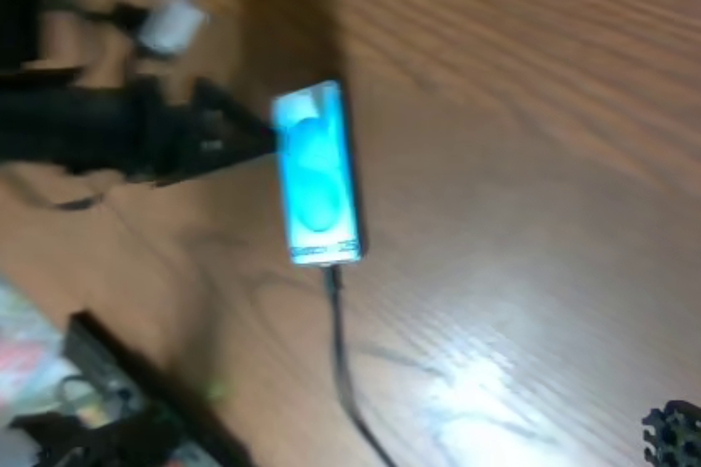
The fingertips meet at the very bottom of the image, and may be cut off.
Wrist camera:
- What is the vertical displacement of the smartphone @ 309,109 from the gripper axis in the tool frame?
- up: 0.4 cm
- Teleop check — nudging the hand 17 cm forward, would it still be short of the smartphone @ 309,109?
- yes
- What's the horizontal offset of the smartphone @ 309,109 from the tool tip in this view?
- left: 4.5 cm
